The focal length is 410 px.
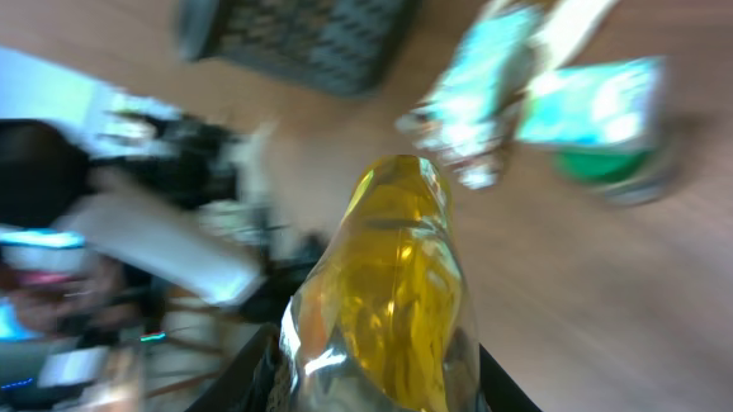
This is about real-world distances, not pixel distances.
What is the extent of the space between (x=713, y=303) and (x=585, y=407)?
0.400 feet

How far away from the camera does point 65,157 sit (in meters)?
0.349

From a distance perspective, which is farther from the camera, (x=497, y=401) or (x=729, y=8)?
(x=729, y=8)

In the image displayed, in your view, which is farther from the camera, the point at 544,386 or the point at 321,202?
the point at 321,202

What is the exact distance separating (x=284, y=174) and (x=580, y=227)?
2.069ft

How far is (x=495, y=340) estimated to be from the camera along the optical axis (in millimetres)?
397

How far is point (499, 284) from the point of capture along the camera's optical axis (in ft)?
1.335

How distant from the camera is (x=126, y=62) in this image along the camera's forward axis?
2.635 feet

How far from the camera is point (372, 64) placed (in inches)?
24.55

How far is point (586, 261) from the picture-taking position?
0.345 metres

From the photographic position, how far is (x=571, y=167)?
285 mm

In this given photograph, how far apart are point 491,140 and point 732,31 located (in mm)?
202

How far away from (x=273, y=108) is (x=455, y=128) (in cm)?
65.1

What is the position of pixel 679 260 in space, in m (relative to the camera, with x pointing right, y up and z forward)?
(0.229, -0.040, 0.293)

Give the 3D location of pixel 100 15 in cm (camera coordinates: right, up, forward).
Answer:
(-48.1, 34.5, 74.5)

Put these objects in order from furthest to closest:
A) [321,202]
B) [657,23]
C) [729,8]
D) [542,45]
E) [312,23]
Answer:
[321,202] > [312,23] > [542,45] > [657,23] > [729,8]

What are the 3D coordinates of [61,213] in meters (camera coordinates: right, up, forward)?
(-0.264, -0.006, 0.361)

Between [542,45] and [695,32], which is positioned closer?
[695,32]

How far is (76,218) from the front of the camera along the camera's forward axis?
37.7 cm

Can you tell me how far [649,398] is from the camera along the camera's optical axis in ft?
0.948

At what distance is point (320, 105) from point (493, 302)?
547mm

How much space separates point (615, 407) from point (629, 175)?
176 millimetres

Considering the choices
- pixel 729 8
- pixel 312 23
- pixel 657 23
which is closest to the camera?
pixel 729 8
